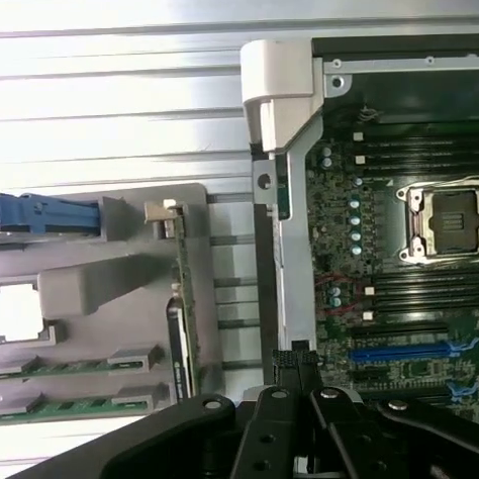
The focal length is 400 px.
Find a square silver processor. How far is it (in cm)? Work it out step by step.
Position in the image: (454, 225)
Endpoints: (450, 181), (454, 260)
Apparent size = sqrt((454 - 450)**2 + (260 - 181)**2) = 79 px
Real size ~ 7.2 cm
Distance = focal length * real size / apparent size = 400 * 7.2 / 79 = 36.5 cm
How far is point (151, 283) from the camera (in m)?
0.367
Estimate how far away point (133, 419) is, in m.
0.374
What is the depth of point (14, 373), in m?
0.346
